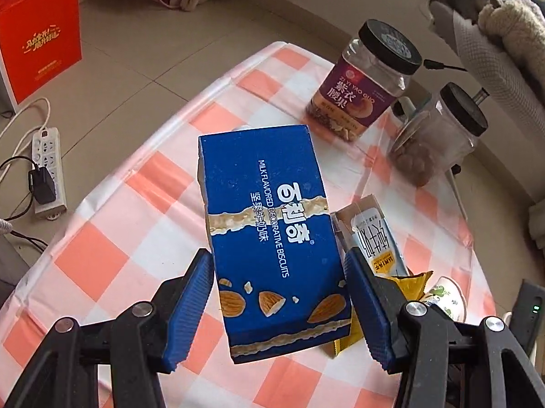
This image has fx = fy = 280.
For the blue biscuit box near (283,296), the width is 5.2 cm.
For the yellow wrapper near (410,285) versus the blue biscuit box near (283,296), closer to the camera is the blue biscuit box.
